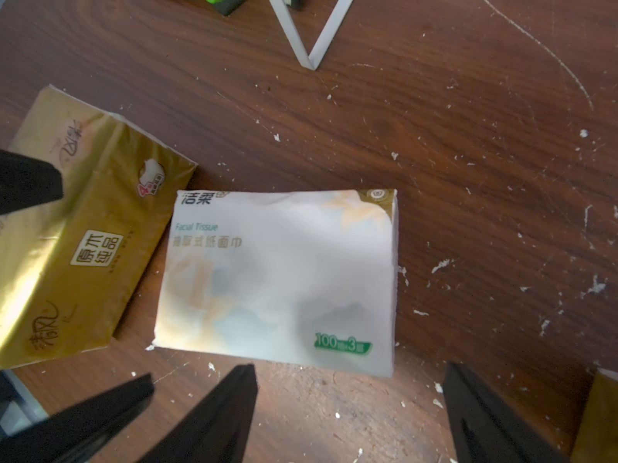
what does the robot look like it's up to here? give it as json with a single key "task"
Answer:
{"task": "possibly reaching for a package on the table"}
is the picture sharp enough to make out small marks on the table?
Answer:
yeah, it's clear enough that the scratches and pale flecks on the wood show up.
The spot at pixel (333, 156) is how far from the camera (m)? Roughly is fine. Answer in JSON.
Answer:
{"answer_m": 0.21}
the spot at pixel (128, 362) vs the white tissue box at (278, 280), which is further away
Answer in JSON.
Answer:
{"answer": "spot at pixel (128, 362)"}
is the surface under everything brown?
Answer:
yes, it's a dark brown wood-look surface.
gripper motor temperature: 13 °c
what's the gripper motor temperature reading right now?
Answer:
the gripper motor is reading 13 °c.
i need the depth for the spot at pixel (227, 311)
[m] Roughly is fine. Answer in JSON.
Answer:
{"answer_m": 0.14}
